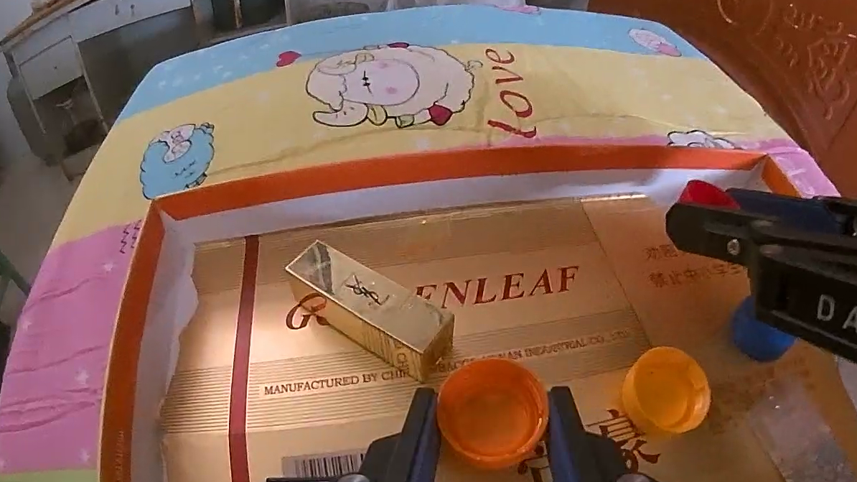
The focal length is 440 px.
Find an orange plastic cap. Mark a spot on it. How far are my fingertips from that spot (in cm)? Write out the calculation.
Where the fingertips would meet: pixel (494, 402), depth ≈ 13.1 cm
Orange plastic cap: pixel (492, 402), depth ≈ 11.6 cm
Forward = object depth − fingertip depth = 11.6 − 13.1 = -1.5 cm
Right of the fingertips ≈ 0.0 cm
Down from the fingertips ≈ -0.4 cm
Total distance = √(forward² + right² + down²) = √((-1.5)² + 0.0² + (-0.4)²) = 1.6 cm
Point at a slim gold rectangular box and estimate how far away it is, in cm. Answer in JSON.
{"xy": [369, 308], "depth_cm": 13.4}
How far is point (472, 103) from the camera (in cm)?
24.3
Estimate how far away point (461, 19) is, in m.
0.33
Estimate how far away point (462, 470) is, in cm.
12.5
